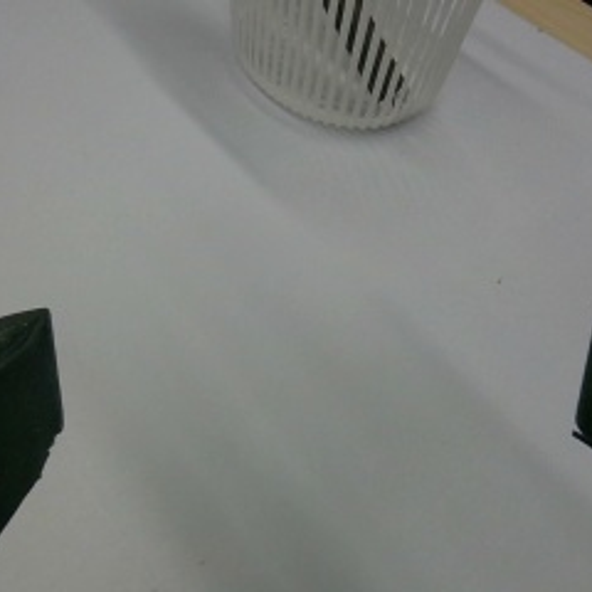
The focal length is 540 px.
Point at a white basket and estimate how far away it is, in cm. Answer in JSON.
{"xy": [349, 57], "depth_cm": 25.0}
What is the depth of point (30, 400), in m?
0.076
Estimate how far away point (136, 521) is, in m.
0.185
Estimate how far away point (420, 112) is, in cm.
30.2
